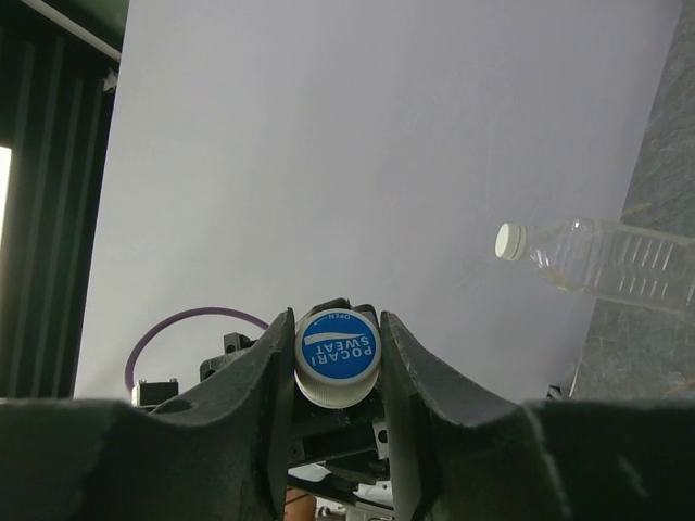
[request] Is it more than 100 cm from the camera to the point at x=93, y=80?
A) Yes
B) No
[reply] A) Yes
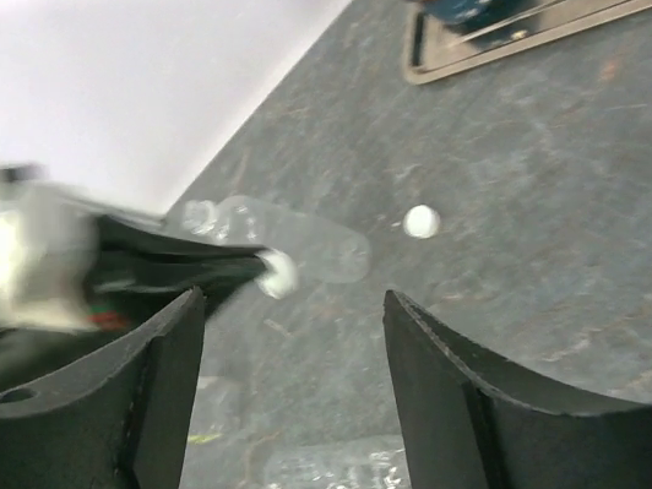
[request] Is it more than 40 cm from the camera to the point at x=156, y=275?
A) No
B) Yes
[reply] A) No
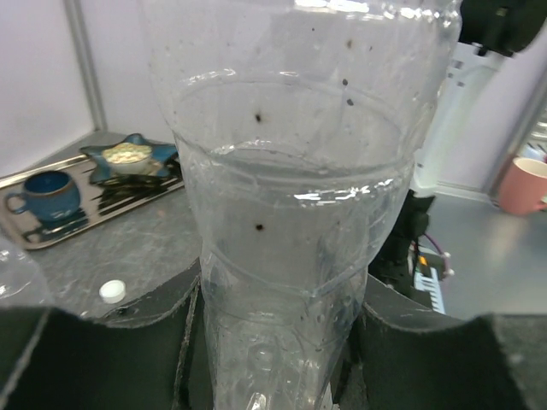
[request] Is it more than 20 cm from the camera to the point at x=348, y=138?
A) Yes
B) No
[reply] B) No
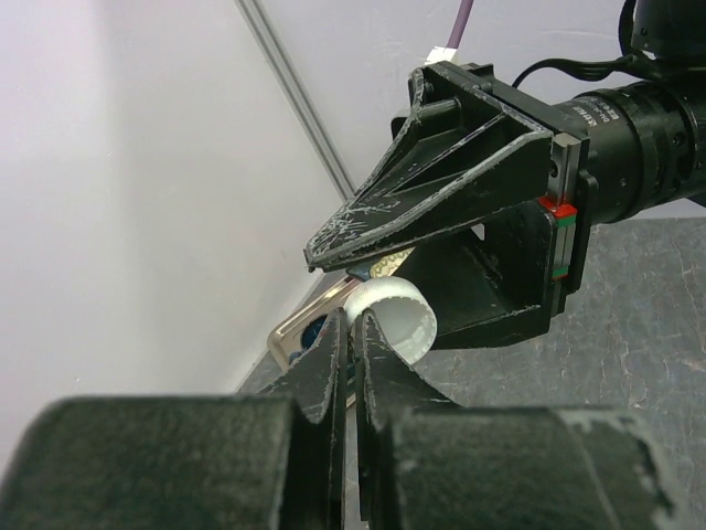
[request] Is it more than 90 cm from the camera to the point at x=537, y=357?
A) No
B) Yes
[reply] A) No
